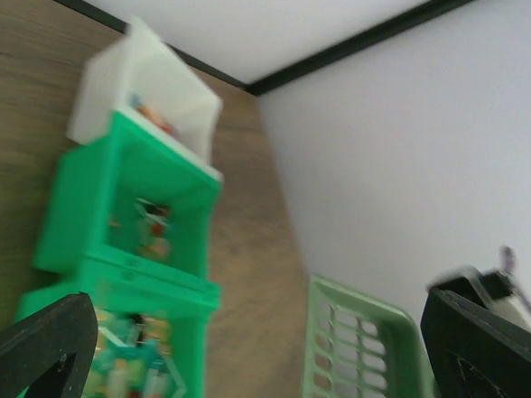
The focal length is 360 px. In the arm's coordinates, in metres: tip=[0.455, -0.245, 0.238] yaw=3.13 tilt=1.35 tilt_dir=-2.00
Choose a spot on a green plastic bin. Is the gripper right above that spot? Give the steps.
Green plastic bin: at (365, 352)
Where the gripper would land: left of the image
Offset right in the image ≈ 0.157 m
Offset up in the image ≈ 0.022 m
Image right, in the arm's axes = (cos(yaw), sin(yaw)) = (cos(3.13), sin(3.13)) = (-1.000, 0.012)
Image up, in the arm's axes = (-sin(yaw), cos(yaw)) = (-0.012, -1.000)
Move = offset right × image right + offset up × image up = 0.157 × (-1.000, 0.012) + 0.022 × (-0.012, -1.000) = (-0.157, -0.020) m
Goal = tip + move = (0.455, -0.245) + (-0.157, -0.020) = (0.298, -0.265) m
Distance to move = √((-0.157)² + (-0.020)²) = 0.158 m
Lined up (within 0.02 m)? 0.158 ≥ 0.02, so no
